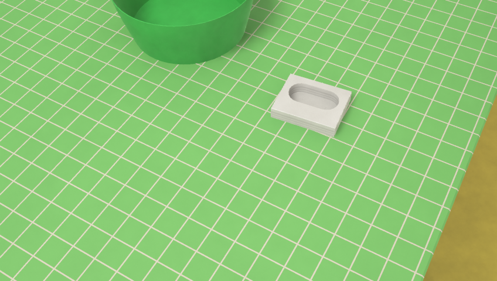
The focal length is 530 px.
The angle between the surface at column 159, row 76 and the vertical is 90°.
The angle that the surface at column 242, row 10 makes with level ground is 80°.
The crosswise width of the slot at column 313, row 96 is 2.9 centimetres.
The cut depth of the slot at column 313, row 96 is 1.4 centimetres.
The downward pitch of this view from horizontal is 52°.
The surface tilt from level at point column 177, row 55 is 76°.
